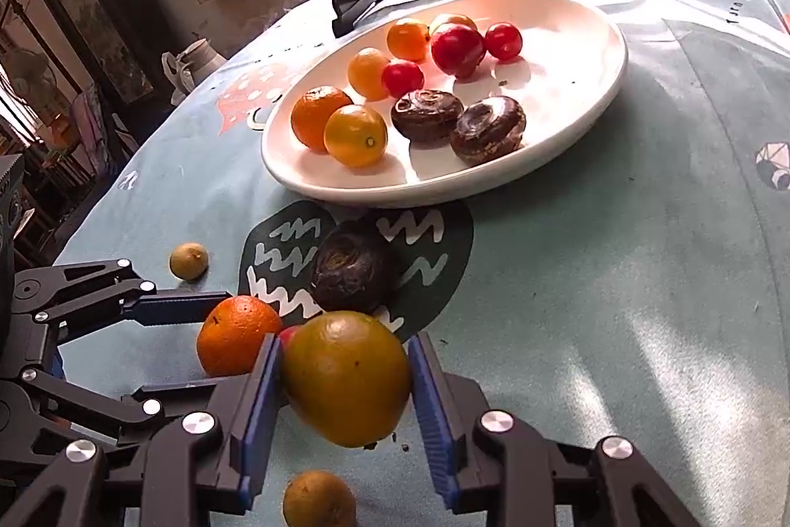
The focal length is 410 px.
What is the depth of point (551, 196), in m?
0.176
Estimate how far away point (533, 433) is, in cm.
7.1
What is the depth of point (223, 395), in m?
0.092
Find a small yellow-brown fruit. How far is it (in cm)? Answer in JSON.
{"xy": [319, 502], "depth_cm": 11.5}
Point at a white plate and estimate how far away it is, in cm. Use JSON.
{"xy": [567, 72], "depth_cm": 22.3}
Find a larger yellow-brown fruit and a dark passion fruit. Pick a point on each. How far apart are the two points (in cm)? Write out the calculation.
Larger yellow-brown fruit: pixel (345, 370), depth ~ 10.5 cm
Dark passion fruit: pixel (353, 277), depth ~ 17.9 cm
Gap across the image ~ 1.9 cm
Depth gap = 17.9 - 10.5 = 7.4 cm
Total distance = sqrt(gap across the image**2 + depth gap**2) = sqrt(1.9**2 + 7.4**2) = 7.6 cm
